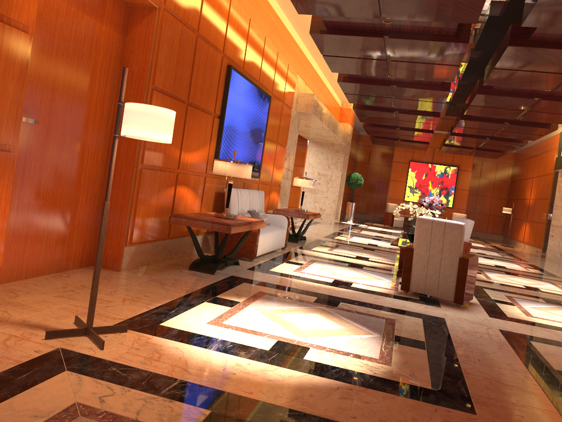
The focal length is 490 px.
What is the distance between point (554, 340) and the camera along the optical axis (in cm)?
463

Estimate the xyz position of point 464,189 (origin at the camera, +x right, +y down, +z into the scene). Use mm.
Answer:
(7587, -69, 20099)

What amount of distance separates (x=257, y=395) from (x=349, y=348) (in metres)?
1.17

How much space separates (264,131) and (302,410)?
637 cm

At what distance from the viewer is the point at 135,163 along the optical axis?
482 cm

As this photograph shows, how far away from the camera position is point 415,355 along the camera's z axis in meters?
3.54

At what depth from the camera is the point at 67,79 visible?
4197 mm

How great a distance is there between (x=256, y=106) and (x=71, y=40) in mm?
3875

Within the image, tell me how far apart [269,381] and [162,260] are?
3247 mm

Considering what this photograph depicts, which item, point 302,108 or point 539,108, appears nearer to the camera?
point 539,108

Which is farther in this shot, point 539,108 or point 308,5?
point 539,108

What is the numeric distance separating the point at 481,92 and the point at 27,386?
8.83 metres

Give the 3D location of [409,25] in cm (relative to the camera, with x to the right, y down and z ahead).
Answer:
(167, -216, 631)

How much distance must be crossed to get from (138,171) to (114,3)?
162 cm

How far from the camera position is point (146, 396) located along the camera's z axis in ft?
7.59

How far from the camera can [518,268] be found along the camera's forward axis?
10.8 m

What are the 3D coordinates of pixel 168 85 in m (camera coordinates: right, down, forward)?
(-1.19, -1.12, 5.12)

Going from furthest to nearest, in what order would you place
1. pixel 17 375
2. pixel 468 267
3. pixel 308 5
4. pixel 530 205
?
pixel 530 205 → pixel 308 5 → pixel 468 267 → pixel 17 375

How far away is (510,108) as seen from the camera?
9855 mm

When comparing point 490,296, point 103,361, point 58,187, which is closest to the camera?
point 103,361

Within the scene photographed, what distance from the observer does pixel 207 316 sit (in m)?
3.77

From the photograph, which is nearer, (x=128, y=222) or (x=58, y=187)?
(x=58, y=187)

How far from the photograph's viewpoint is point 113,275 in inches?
183
